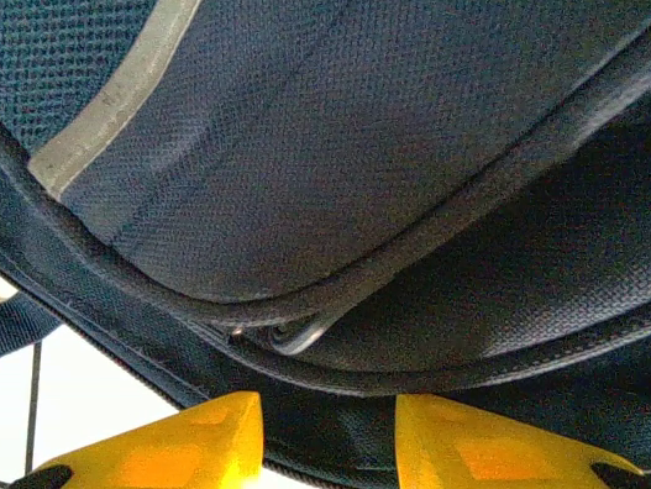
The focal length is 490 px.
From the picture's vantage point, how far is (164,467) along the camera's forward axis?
7.1cm

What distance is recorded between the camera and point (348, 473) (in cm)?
10.0

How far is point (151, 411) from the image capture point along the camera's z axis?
202 millimetres

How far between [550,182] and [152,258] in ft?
0.24

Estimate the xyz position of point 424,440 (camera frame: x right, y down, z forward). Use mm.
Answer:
(15, 29, 72)

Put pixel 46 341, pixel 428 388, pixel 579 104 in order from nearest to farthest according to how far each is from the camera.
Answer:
pixel 579 104, pixel 428 388, pixel 46 341

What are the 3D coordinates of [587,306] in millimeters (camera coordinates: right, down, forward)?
(39, 9, 73)

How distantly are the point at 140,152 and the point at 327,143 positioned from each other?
36 mm

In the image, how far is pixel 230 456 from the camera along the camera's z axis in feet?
0.22

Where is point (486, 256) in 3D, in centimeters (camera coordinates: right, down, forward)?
(2.6, 0.2, 8.0)

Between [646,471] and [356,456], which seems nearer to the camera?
[646,471]

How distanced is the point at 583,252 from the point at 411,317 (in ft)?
0.10

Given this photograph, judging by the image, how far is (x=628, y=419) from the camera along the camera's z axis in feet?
0.27

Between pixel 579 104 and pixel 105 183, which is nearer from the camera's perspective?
pixel 579 104

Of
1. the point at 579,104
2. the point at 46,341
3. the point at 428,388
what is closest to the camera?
the point at 579,104

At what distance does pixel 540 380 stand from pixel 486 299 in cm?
2.0

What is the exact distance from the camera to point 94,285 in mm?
119

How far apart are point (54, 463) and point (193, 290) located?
0.120ft

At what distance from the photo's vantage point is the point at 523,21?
0.06 metres

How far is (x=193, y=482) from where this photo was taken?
62 millimetres

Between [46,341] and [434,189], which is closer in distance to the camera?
[434,189]

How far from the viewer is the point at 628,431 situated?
8.0 cm
